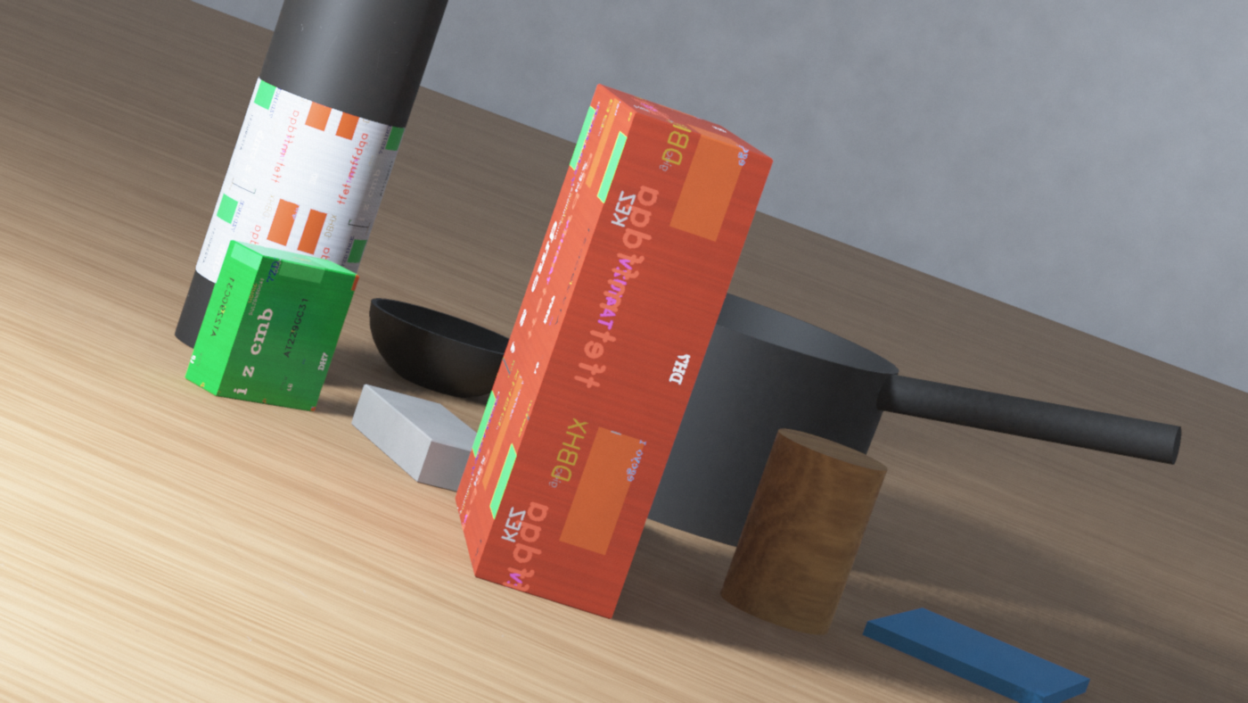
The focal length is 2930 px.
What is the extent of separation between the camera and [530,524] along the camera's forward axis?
4.362 ft

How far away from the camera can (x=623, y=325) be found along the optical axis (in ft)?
4.327

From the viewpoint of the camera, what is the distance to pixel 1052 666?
1561 mm

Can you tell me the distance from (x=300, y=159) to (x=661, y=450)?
1.279ft

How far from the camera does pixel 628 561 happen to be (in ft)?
4.389

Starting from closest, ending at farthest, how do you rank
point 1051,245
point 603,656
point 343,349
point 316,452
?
point 603,656 → point 316,452 → point 343,349 → point 1051,245

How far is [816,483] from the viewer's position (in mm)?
1451

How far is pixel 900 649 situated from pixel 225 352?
38.4 centimetres

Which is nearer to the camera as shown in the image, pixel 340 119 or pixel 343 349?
pixel 340 119

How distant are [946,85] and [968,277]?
0.949ft

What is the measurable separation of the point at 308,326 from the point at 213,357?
0.056 metres

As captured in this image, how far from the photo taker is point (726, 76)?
4467mm

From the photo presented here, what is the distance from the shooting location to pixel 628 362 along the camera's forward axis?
1.322 m

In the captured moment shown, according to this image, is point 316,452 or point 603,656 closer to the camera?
point 603,656

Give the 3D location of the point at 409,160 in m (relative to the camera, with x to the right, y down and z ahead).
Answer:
(-0.240, -0.214, 3.278)

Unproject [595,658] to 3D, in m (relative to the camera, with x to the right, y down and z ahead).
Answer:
(-0.012, 0.132, 1.257)

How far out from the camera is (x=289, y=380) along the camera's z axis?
157.1cm
